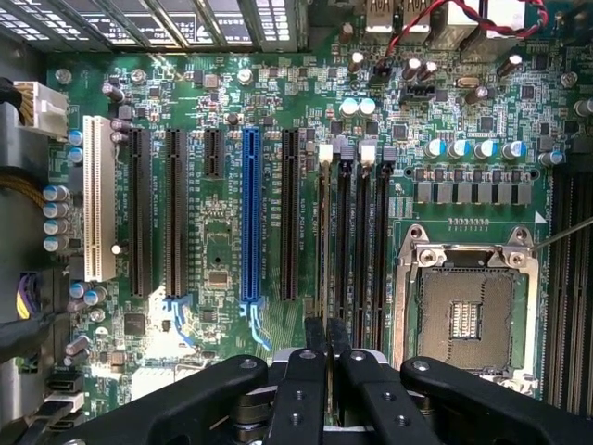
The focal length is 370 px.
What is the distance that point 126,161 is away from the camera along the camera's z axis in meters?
0.201

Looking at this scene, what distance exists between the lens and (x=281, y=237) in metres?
0.197

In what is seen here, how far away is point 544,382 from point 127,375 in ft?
0.768

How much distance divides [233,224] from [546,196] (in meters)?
0.170

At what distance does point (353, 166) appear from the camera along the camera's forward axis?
19.3 cm

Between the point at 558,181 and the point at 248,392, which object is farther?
the point at 558,181

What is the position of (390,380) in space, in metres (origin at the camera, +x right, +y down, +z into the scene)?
(0.025, 0.041, 0.096)

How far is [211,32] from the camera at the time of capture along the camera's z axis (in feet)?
0.586

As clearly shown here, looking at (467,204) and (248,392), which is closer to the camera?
(248,392)

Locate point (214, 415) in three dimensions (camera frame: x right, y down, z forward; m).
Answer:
(-0.021, 0.048, 0.093)

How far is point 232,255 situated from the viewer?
0.202 meters

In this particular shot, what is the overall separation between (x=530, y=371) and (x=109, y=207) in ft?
0.807

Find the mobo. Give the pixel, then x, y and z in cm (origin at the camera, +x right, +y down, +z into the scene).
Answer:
(222, 278), at (-4.0, 2.9, 20.2)

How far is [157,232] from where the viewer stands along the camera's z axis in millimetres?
202

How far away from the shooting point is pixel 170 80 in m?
0.198

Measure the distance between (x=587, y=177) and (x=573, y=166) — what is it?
1.2cm

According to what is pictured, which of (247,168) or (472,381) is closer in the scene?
(472,381)

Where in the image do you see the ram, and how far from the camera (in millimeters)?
[323, 250], 196 millimeters

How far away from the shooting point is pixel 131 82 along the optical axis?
0.199 m
